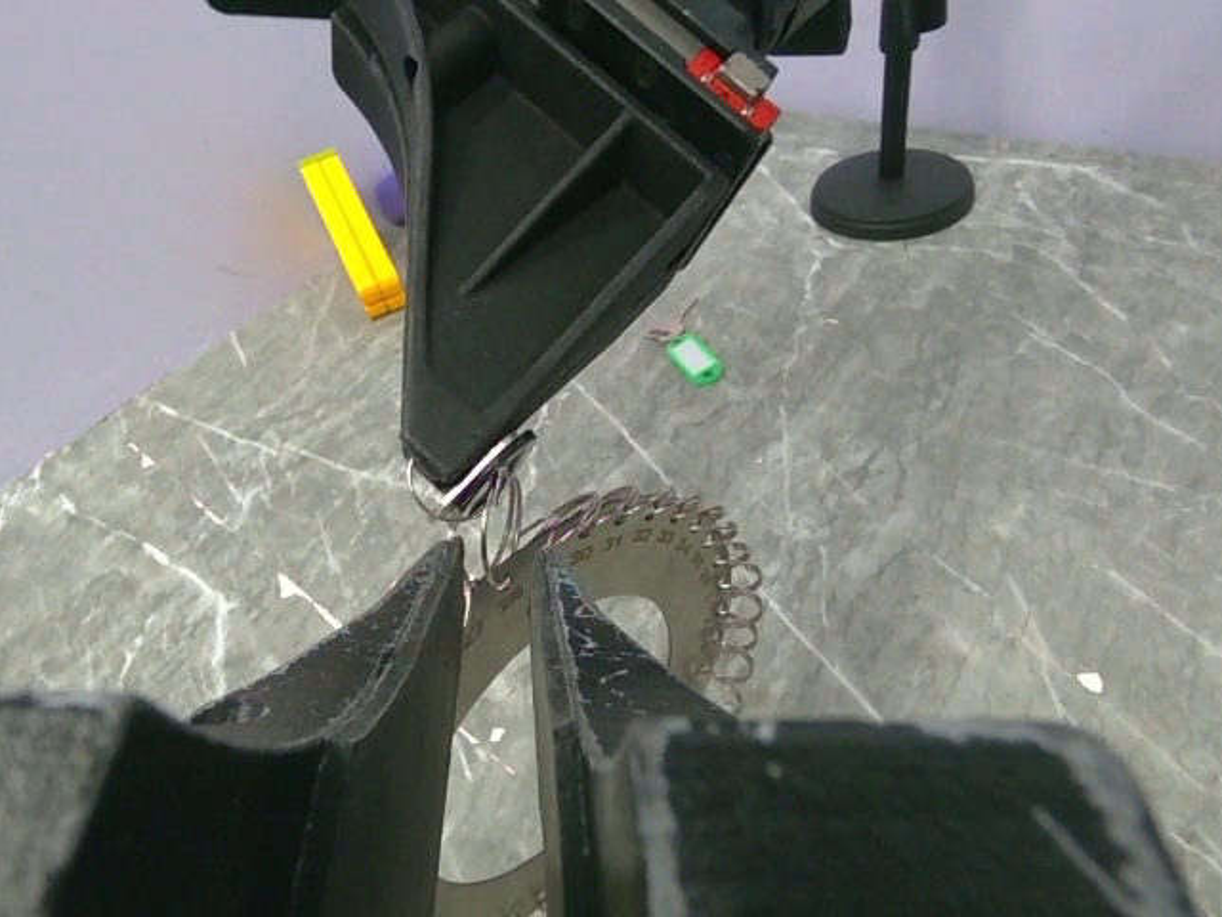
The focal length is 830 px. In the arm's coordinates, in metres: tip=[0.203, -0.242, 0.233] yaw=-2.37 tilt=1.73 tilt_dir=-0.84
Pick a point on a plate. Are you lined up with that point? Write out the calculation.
Plate: pixel (678, 574)
Going straight down, the gripper lands: below the picture
Offset right in the picture ≈ 0.032 m
Offset up in the picture ≈ 0.046 m
Picture right, in the arm's axes = (cos(yaw), sin(yaw)) = (cos(-2.37), sin(-2.37)) = (-0.717, -0.697)
Picture up, in the arm's axes = (-sin(yaw), cos(yaw)) = (0.697, -0.717)
Move = offset right * picture right + offset up * picture up = 0.032 * (-0.717, -0.697) + 0.046 * (0.697, -0.717) = (0.009, -0.055) m
Target = tip + move = (0.203, -0.242) + (0.009, -0.055) = (0.212, -0.297) m
Distance to move = sqrt(0.009^2 + (-0.055)^2) = 0.056 m
Lined up (within 0.02 m)? 0.056 >= 0.02, so no
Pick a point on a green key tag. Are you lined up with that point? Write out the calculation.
Green key tag: pixel (695, 358)
Going straight down, the gripper lands: below the picture
Offset right in the picture ≈ 0.064 m
Offset up in the picture ≈ 0.333 m
Picture right, in the arm's axes = (cos(yaw), sin(yaw)) = (cos(-2.37), sin(-2.37)) = (-0.717, -0.697)
Picture up, in the arm's axes = (-sin(yaw), cos(yaw)) = (0.697, -0.717)
Move = offset right * picture right + offset up * picture up = 0.064 * (-0.717, -0.697) + 0.333 * (0.697, -0.717) = (0.186, -0.283) m
Target = tip + move = (0.203, -0.242) + (0.186, -0.283) = (0.389, -0.525) m
Distance to move = sqrt(0.186^2 + (-0.283)^2) = 0.339 m
Lined up (within 0.02 m)? 0.339 >= 0.02, so no
